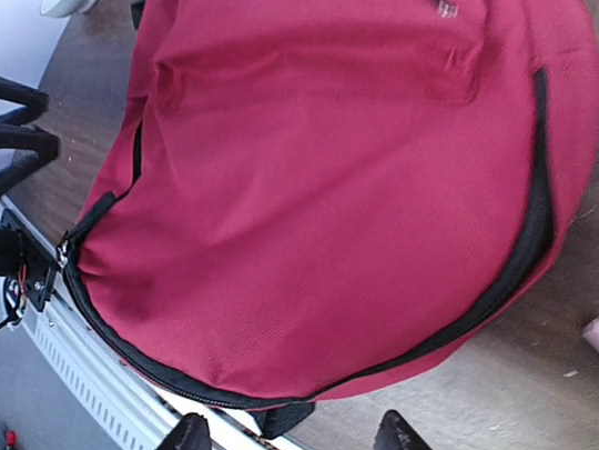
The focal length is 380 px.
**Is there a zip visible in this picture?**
Yes, a black zip can be seen.

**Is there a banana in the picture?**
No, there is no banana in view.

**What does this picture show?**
A dark pink-red fabric bag with black zip trim lies on a brownish surface, with some metal and black mechanical parts at the left.

**Checking: how far is the surface at column 134, row 156 from my camera right now, in cm?**
27.5

**Along the viewing direction, how far away is the surface at column 33, row 233, in cm?**
40.4

**If you measured from the camera, would the point at column 529, row 242 or the bag at column 346, row 176 be closer?**
point at column 529, row 242

